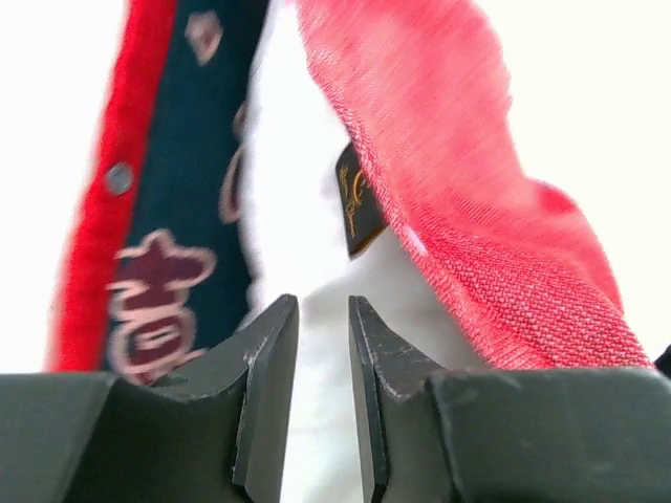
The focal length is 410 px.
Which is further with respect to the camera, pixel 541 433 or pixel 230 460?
pixel 230 460

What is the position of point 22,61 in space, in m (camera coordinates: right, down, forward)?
(-0.100, -0.062, 0.129)

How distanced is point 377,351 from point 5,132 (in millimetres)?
131

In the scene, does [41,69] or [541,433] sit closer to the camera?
[541,433]

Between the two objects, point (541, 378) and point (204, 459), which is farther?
point (204, 459)

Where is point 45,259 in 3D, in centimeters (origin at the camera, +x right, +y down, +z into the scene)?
(-9.8, 0.1, 13.6)

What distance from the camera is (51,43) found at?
0.445 ft

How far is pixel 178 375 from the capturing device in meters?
0.076

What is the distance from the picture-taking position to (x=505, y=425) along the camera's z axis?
0.102ft

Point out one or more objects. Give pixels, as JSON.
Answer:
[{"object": "white pillow", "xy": [299, 157]}, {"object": "black label", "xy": [359, 209]}]

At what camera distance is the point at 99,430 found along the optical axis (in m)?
0.037

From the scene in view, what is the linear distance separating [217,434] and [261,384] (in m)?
0.029

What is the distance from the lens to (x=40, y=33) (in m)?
0.133

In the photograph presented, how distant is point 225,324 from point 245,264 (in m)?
0.026

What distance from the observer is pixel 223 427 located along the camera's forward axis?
0.210 ft

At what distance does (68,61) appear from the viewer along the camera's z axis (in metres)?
0.140

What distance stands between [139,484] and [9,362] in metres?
0.115

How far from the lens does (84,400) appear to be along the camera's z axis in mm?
35
